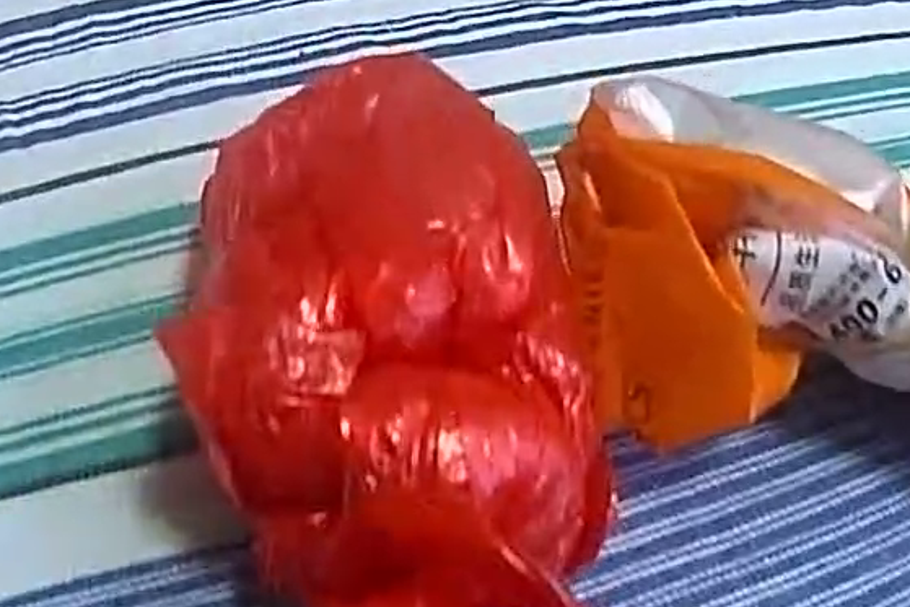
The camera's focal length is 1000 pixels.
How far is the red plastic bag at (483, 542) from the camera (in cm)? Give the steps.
True size ~ 3.8 cm
Edge pixels: (279, 588), (609, 515)
Size in pixels = sqrt((609 - 279)**2 + (588 - 515)**2) = 338 px
Distance = focal length * true size / size in pixels = 1000 * 3.8 / 338 = 11.2 cm
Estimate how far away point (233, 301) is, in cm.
11.3
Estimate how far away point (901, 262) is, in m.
0.12
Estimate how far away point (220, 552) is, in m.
0.13
